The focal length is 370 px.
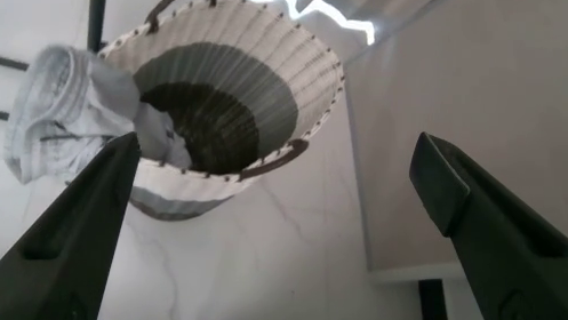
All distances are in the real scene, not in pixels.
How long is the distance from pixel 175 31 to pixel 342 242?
31.83 inches

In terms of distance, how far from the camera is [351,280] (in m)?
1.148

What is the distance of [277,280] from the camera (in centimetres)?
103.1

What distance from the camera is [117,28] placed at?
1.030m

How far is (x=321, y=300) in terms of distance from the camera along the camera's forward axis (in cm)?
108.0

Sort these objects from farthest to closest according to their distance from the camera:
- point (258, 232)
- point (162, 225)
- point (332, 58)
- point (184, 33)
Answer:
point (258, 232), point (162, 225), point (332, 58), point (184, 33)

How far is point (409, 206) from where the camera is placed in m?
1.108

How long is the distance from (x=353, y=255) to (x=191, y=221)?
52.6cm

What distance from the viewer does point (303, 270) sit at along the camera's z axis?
108.1cm

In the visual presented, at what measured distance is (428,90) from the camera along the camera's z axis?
1.135 meters

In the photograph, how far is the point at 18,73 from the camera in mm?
857

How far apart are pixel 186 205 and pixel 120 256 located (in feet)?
0.917

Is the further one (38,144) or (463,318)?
(463,318)

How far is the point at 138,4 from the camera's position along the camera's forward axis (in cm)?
108.9

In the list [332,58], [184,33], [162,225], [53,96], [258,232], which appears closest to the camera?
[53,96]

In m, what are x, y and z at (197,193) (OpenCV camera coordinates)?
(-0.149, 0.058, 0.624)

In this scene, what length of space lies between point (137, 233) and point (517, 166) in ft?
2.994

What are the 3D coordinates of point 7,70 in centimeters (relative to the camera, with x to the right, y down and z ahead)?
(-68.6, -22.3, 84.7)

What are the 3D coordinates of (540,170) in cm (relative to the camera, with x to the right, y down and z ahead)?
(56.3, 2.4, 86.4)

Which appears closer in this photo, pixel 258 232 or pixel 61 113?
pixel 61 113

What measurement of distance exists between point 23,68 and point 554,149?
1256 millimetres

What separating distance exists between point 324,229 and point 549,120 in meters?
0.624

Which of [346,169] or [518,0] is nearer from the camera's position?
[518,0]
